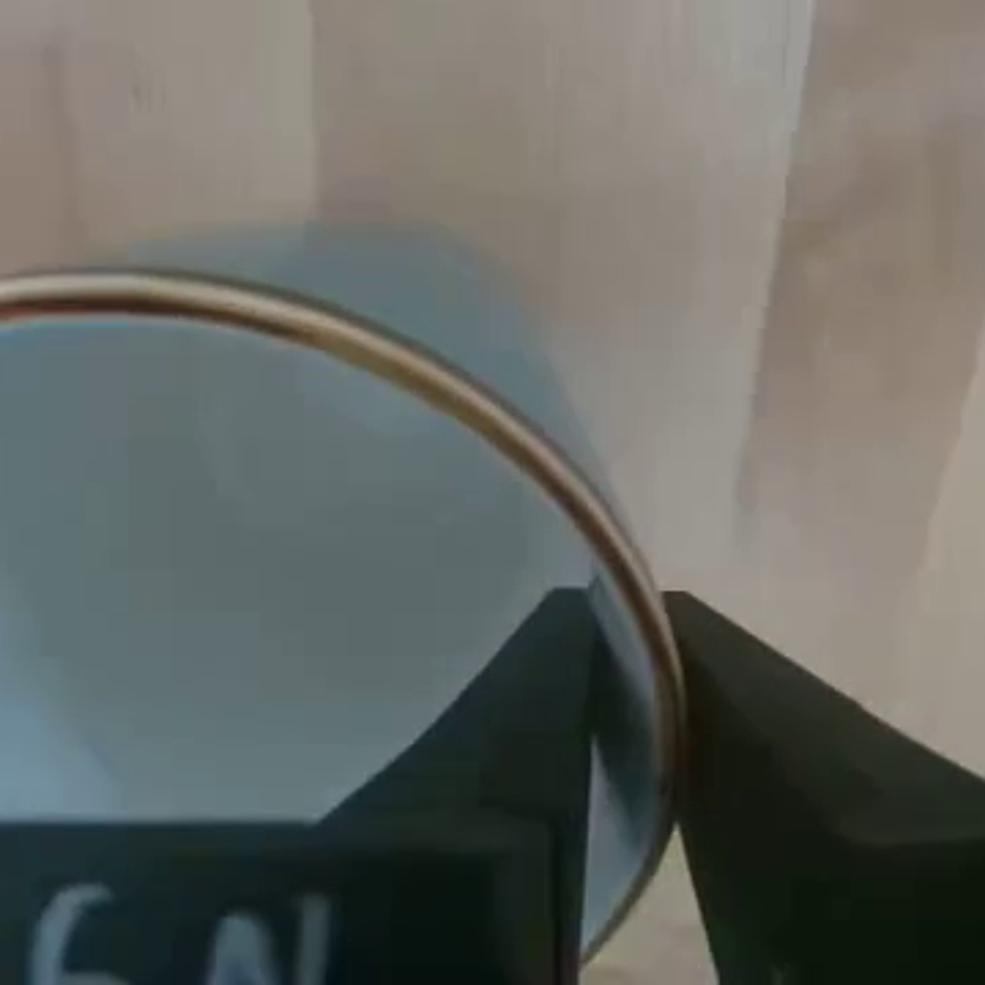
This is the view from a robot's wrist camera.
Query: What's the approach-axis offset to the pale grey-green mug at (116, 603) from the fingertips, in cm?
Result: Approximately 4.4 cm.
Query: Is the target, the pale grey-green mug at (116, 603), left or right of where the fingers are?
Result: Confirmed: left.
